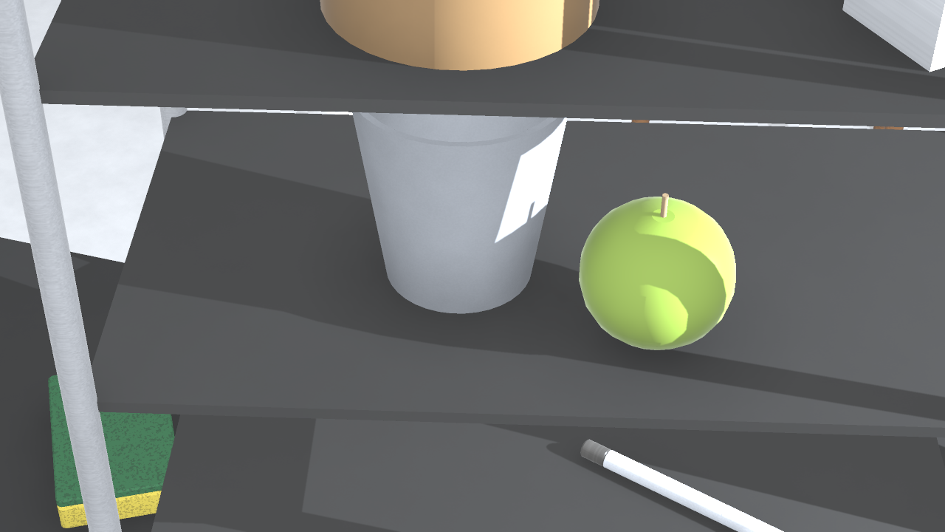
Between the cup near <458, 202> and the spot at pixel <616, 431>, the distance is 24.3 cm.
The spot at pixel <812, 504> appears at a camera distance of 79.8 cm.
The depth offset of the spot at pixel <45, 17> relative to the spot at pixel <616, 431> is 230.0 cm.
The camera is separated from the spot at pixel <855, 302> by 69.2 cm.
The cup near <458, 202> is at a depth of 63.5 cm.
The depth at the spot at pixel <435, 295> is 67.7 cm.
The range offset of the spot at pixel <941, 467> beyond the spot at pixel <420, 377> is 16.7 cm.
